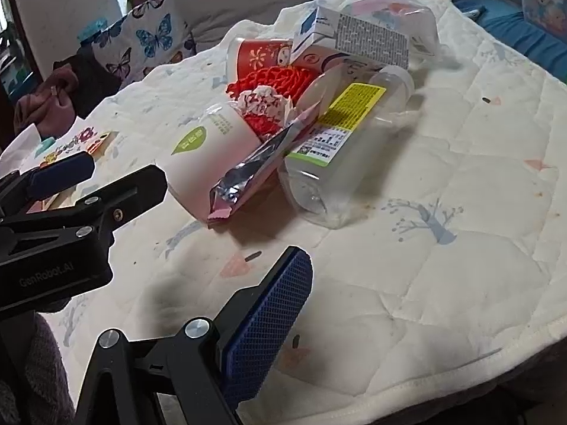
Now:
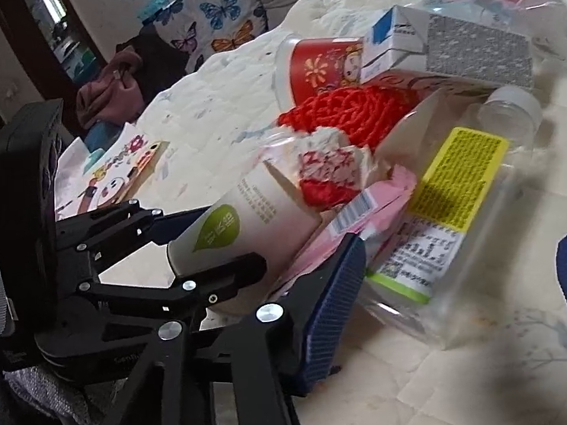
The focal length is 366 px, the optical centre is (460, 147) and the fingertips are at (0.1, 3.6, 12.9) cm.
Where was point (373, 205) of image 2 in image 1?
[293, 122]
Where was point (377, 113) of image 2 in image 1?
[299, 82]
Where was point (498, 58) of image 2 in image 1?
[384, 47]
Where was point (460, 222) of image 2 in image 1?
[350, 126]
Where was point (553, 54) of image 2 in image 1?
[426, 51]
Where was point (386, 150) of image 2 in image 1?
[303, 103]
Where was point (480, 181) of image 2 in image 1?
[364, 107]
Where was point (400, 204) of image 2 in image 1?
[312, 114]
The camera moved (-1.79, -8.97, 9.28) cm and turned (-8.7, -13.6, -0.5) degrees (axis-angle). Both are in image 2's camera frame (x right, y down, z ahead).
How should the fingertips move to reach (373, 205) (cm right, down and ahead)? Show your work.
In image 1: (293, 122)
Lens distortion: noticeable, but triangulation still works here
Corrected for the turn = (293, 122) rotated by (8.7, 13.6, 0.5) degrees = (388, 68)
Disparity in y = 68 - 205 = -137 px
Pixels from centre = 68 - 147 = -79 px
Depth = (focal length · move down - pixels from centre · move ahead) / disparity = (366 · (-8.97) - (-79) · 9.28) / (-137) = (-3283.02 - (-733.12)) / (-137) = -2549.9 / (-137) = 18.6 cm
Right of the camera ≈ -4.6 cm
Down from the camera ≈ 3.0 cm
From the fingertips = (right, down, depth) - fingertips = (-4.6, 3.0, 18.6) - (0.1, 3.6, 12.9) = (-4.7, -0.6, 5.7) cm
Between the fingers? no
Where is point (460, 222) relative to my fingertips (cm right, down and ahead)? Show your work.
In image 1: (350, 126)
Lens distortion: small
Corrected for the turn = (350, 126) rotated by (8.7, 13.6, 0.5) degrees = (439, 71)
Disparity in y = 71 - 222 = -151 px
Pixels from centre = 71 - 147 = -76 px
Depth = (focal length · move down - pixels from centre · move ahead) / disparity = (366 · (-8.97) - (-76) · 9.28) / (-151) = (-3283.02 - (-705.28)) / (-151) = -2577.74 / (-151) = 17.1 cm
Right of the camera = (x - centre x) · depth / focal length = (460 - 460) · 17.1 / 366 = 0.0 cm
Down from the camera = (y - centre y) · depth / focal length = (222 - 147) · 17.1 / 366 = 3.5 cm
From the fingertips = (right, down, depth) - fingertips = (0.0, 3.5, 17.1) - (0.1, 3.6, 12.9) = (-0.1, -0.1, 4.2) cm
Between the fingers? no
